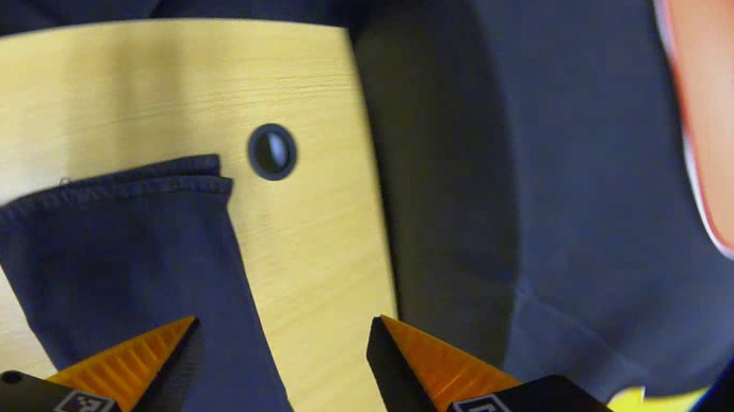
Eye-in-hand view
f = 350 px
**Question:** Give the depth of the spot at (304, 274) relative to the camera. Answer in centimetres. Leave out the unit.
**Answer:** 31.6

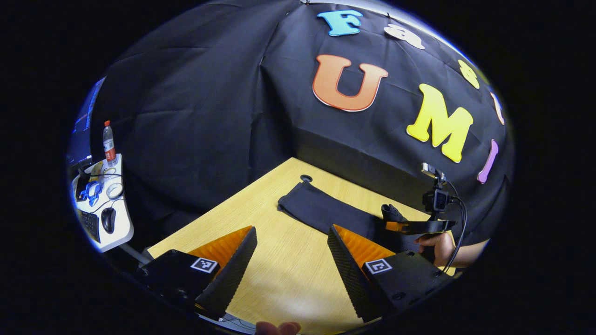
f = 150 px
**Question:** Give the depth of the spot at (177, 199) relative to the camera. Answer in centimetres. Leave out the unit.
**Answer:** 60.5

